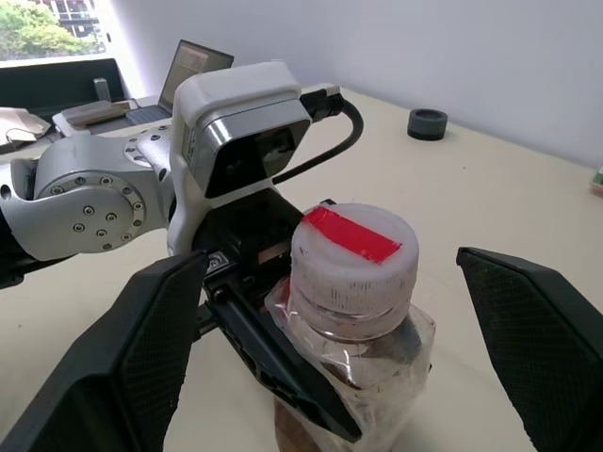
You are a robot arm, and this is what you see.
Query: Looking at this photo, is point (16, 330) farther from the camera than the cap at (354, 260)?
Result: Yes
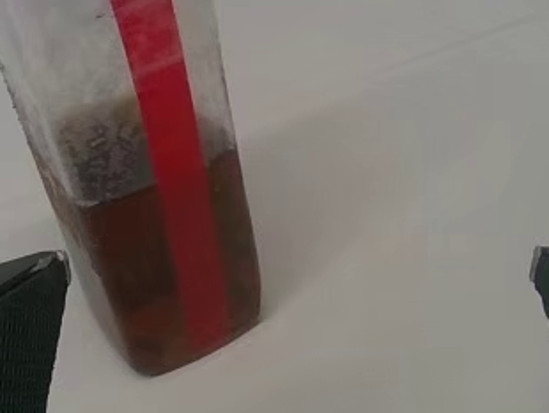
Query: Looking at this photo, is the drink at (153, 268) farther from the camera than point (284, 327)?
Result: No
